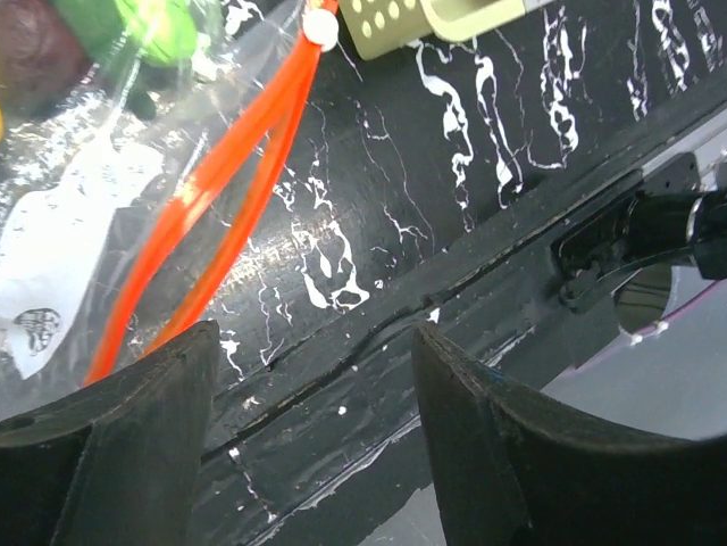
**Question:** Along the camera's depth axis, how much farther is pixel (651, 130) than pixel (64, 238)? Roughly is fine.
**Answer:** About 28 centimetres

**Question:** Checking: how far is pixel (482, 51) from pixel (34, 415)? Roughly is fine.
**Answer:** About 37 centimetres

**Question:** Does pixel (34, 415) lie beyond 5.2 centimetres of the camera?
**Answer:** Yes

**Question:** Pixel (482, 51) closer than pixel (280, 339)?
**Answer:** No

**Question:** Could you check which is nearer to the camera, pixel (113, 457) or pixel (441, 218)?
**Answer:** Pixel (113, 457)

